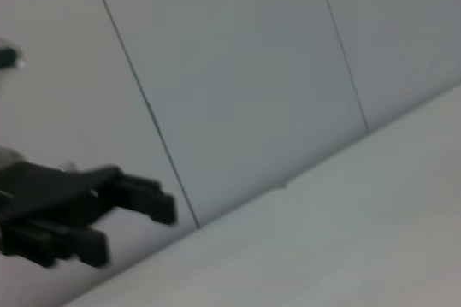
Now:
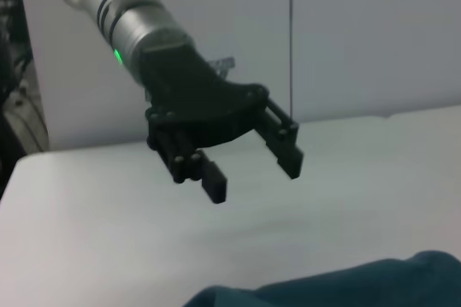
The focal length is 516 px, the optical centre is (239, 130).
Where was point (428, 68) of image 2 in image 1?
[303, 128]
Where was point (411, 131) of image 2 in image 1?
[311, 193]
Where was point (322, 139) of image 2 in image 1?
[232, 236]
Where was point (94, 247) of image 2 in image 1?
out of view
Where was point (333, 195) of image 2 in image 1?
[258, 296]
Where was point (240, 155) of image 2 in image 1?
[157, 288]
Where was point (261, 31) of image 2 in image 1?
[135, 155]
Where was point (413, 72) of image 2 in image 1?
[291, 136]
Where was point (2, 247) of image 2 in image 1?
out of view
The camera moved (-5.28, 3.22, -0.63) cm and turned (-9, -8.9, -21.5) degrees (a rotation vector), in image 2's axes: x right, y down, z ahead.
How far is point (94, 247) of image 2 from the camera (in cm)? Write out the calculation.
In image 1: out of view, so can't triangulate
Depth ≈ 55.4 cm
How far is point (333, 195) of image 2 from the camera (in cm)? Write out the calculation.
In image 1: (258, 296)
Lens distortion: small
With the camera's turn undone = (258, 296) rotated by (9, 8.9, 21.5) degrees = (289, 223)
Disparity in x = 289 - 333 = -44 px
Pixels from centre = 289 - 239 = 50 px
Depth = (focal length × move right - pixels from centre × move ahead) / disparity = (516 × (-5.28) - 50 × (-0.63)) / (-44) = (-2724.48 - (-31.5)) / (-44) = -2692.98 / (-44) = 61.2 cm
